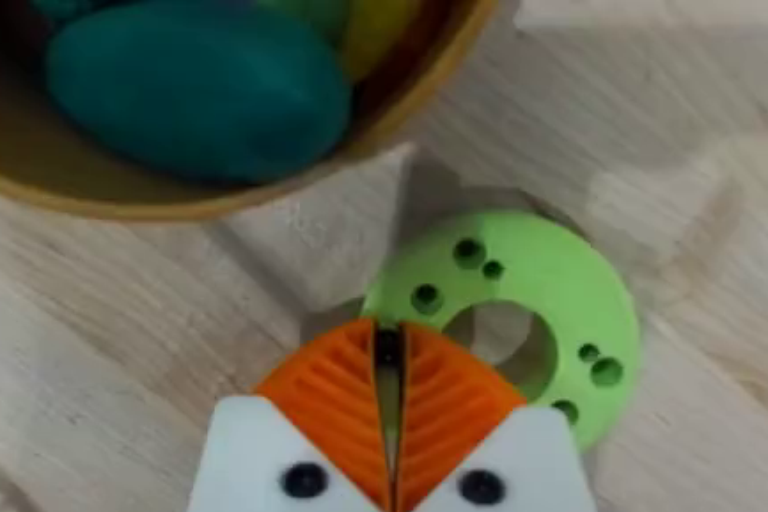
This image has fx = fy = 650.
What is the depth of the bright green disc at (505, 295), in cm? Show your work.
Physical size: about 8.0 cm
Endpoints: (418, 241), (636, 377)
Apparent size = sqrt((636 - 418)^2 + (377 - 241)^2) = 257 px
Distance from the camera = focal length * physical size / apparent size = 650 * 8.0 / 257 = 20.2 cm
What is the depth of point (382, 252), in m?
0.21
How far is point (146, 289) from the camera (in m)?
0.22
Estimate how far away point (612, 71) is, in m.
0.20
